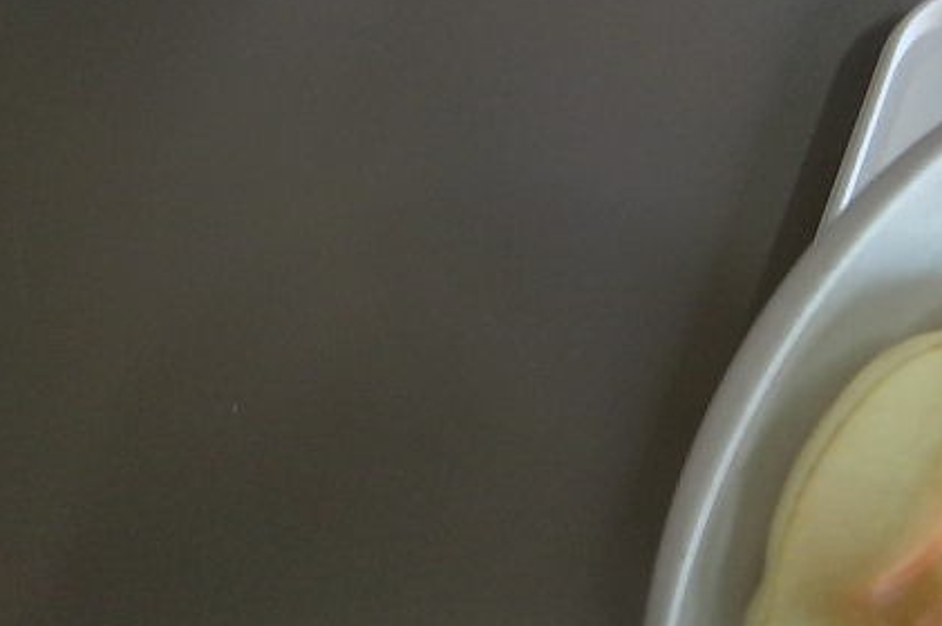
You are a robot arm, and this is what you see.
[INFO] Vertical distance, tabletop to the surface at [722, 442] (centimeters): 14.2
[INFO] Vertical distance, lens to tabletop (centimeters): 29.5
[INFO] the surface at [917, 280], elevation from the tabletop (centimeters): 12.8
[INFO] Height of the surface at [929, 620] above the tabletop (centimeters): 14.1
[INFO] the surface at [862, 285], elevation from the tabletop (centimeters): 13.2
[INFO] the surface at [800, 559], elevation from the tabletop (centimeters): 12.9
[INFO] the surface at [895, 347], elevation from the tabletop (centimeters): 13.0
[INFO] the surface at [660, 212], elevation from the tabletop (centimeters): 0.0
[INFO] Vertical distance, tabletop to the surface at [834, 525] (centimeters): 13.3
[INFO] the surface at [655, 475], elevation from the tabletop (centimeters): 0.0
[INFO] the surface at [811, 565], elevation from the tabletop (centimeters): 13.0
